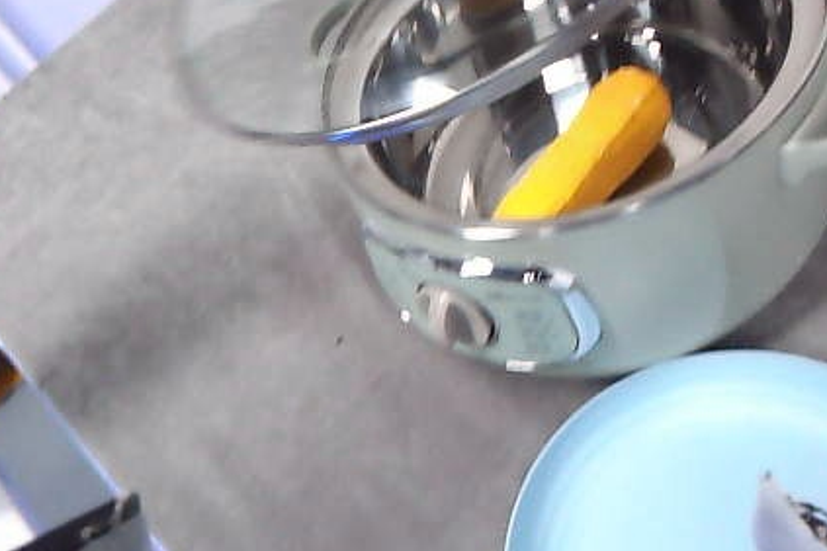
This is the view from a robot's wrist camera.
Keeping the knob visible while masking the corn, from which side of the image should a card slide in: right or left?
Answer: right
If the corn tows the knob behind it, which way is the pair heading in the image, left or right?
Answer: right
